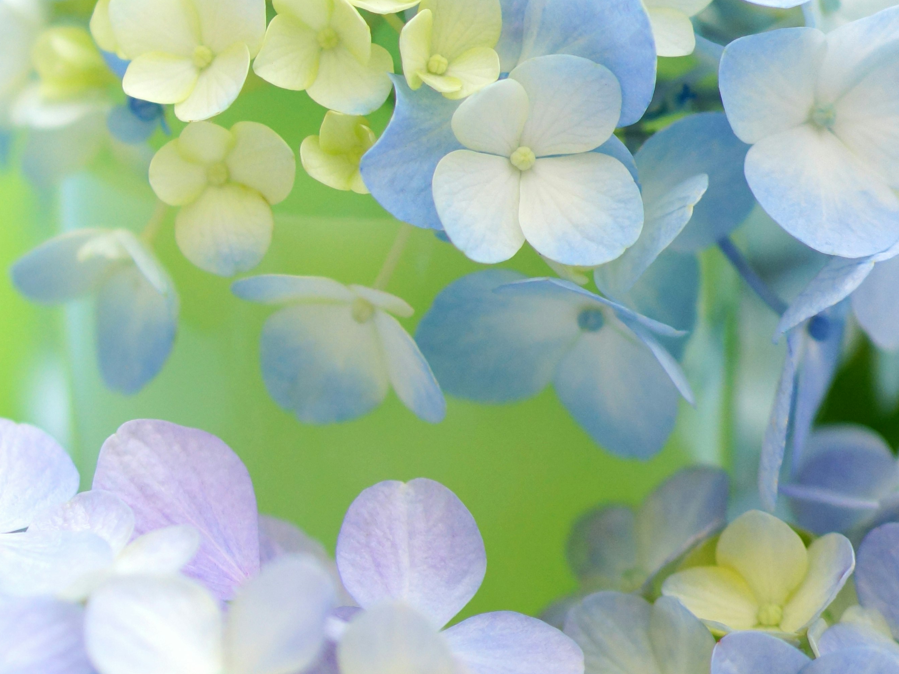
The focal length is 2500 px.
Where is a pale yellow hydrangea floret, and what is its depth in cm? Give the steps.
Pixel: (764, 578)
Edges: (665, 594), (853, 563)
Size in pixels = √((853 - 665)² + (594 - 563)²) = 191 px
Actual size ≈ 2.3 cm
Depth = focal length · actual size / size in pixels = 2500 · 2.3 / 191 = 30.1 cm
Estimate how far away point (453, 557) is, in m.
0.297
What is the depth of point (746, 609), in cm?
30.6
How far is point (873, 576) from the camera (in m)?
0.307
